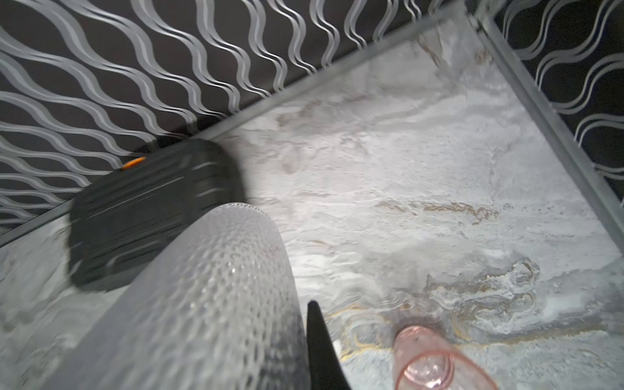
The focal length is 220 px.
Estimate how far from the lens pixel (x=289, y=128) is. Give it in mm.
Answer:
Roughly 322 millimeters.
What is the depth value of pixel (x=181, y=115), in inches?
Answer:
I'd estimate 14.1 inches.
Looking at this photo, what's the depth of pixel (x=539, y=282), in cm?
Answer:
21.7 centimeters, roughly.
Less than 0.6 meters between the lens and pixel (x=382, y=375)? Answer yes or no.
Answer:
Yes
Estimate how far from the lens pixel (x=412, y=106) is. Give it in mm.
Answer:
It's 281 millimeters away.
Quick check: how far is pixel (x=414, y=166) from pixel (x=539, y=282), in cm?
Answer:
Estimated: 15.8 centimeters.
